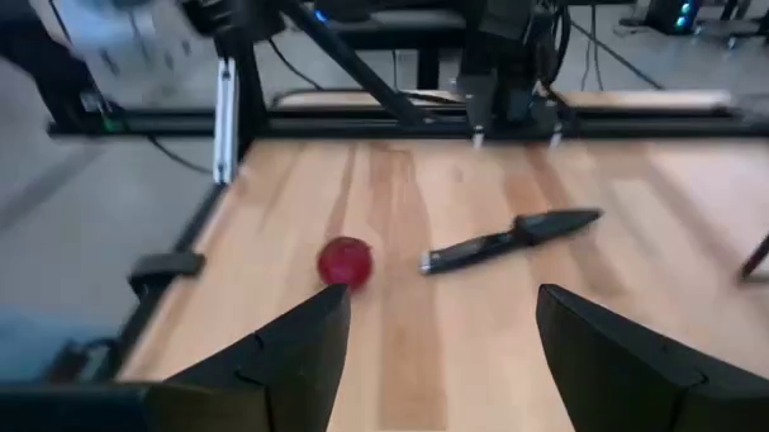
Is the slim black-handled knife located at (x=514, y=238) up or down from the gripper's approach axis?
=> down
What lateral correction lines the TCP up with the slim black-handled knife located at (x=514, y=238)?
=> right by 9.3 centimetres
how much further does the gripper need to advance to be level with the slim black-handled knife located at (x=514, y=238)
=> 26.8 centimetres
